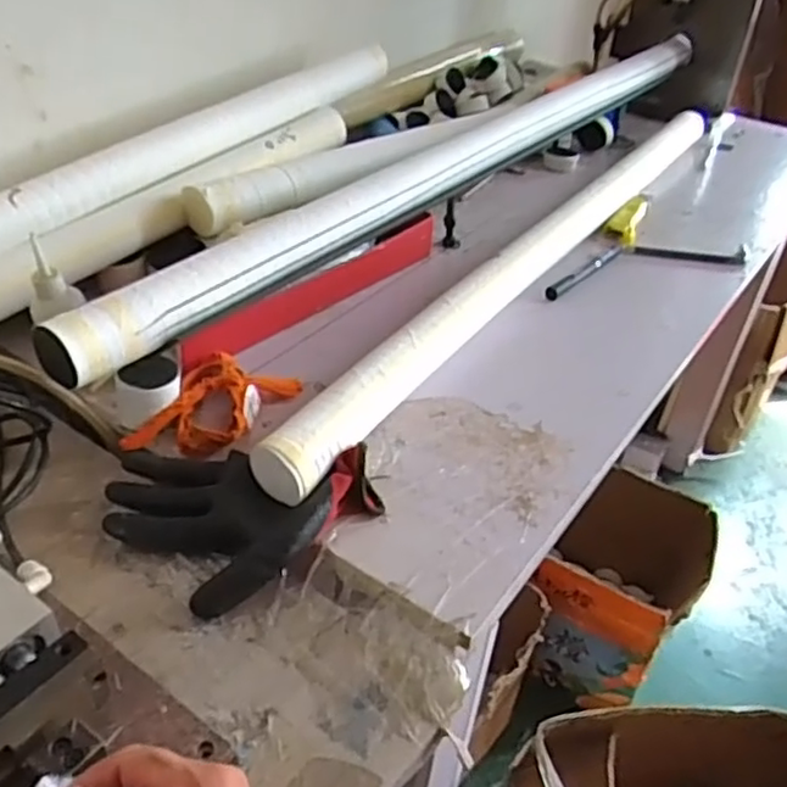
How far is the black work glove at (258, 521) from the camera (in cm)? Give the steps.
Opposite edges: (103, 520), (384, 511)
Actual size ~ 20.2 cm
Size in the image = sqrt((384 - 103)**2 + (520 - 511)**2) = 281 px
Focal length ~ 780 px
Distance from the camera = focal length * actual size / size in the image = 780 * 20.2 / 281 = 56.1 cm
